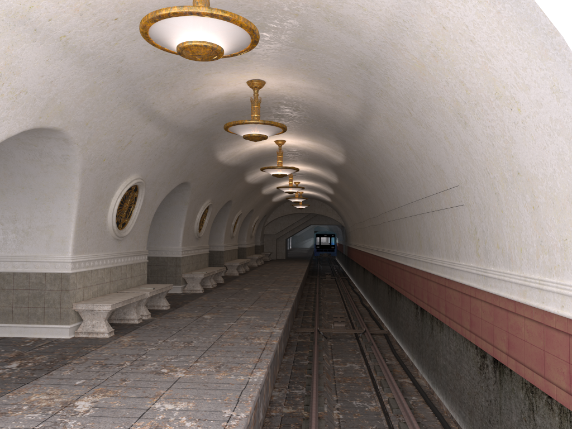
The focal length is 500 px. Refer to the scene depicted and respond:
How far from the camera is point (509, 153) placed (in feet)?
14.0

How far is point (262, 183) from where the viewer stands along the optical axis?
1989cm

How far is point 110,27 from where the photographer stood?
5.18 m

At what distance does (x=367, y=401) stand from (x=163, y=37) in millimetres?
6495

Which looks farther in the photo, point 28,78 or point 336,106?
point 336,106

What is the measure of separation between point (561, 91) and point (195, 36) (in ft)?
8.86

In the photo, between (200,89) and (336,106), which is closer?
(200,89)

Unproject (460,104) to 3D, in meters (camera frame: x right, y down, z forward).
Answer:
(1.66, -1.04, 4.71)

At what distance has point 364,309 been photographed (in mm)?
17618

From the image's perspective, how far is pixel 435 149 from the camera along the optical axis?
616cm

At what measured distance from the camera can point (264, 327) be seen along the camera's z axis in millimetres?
8479

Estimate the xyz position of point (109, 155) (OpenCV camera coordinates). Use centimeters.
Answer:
(-273, -92, 769)

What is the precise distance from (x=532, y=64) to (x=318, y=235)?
44933 mm

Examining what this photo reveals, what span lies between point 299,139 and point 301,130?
120 cm

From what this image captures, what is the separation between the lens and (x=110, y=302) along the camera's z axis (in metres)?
7.68

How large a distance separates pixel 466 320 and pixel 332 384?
3.67m

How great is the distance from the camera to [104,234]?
857 centimetres

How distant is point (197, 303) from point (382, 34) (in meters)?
8.09

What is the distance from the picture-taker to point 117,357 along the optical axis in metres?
6.26

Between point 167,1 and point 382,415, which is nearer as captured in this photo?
point 167,1

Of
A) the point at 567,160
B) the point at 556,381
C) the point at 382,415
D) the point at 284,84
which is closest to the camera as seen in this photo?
the point at 567,160

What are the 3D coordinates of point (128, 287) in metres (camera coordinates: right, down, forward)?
(-3.10, 1.43, 9.72)

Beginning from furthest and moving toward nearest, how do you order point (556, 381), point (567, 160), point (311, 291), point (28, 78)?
point (311, 291) > point (28, 78) > point (556, 381) > point (567, 160)
